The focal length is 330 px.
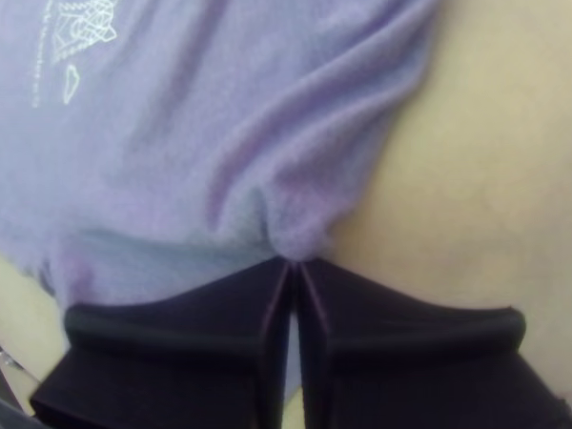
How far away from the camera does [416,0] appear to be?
0.089 meters

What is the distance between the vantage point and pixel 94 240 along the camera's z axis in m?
0.151

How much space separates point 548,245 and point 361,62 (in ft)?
0.343

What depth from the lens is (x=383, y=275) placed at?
0.403 feet

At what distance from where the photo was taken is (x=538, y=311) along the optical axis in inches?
4.22

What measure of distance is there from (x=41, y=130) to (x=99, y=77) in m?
0.065

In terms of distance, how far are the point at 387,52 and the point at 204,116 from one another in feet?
0.236

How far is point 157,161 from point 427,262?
11.6 centimetres

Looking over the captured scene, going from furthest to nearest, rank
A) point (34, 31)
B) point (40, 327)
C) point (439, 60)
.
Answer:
point (40, 327) > point (34, 31) > point (439, 60)

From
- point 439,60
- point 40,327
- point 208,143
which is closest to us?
point 439,60

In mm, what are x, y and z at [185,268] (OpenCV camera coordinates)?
(-44, 24, 138)

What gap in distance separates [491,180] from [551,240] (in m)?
0.040

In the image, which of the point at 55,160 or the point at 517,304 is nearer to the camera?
the point at 517,304

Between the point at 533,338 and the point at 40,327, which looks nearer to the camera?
the point at 533,338

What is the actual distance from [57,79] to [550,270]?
0.895ft

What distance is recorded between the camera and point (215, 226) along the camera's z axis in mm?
126

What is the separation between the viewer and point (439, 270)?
116 millimetres

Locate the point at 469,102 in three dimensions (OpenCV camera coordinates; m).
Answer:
(0.067, -0.039, 0.100)

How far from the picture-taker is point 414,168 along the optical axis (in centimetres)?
11.1

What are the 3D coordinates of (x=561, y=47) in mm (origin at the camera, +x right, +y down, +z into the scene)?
(110, -63, 82)

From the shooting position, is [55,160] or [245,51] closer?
[245,51]

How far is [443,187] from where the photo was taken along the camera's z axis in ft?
0.359

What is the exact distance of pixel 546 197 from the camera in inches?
3.86
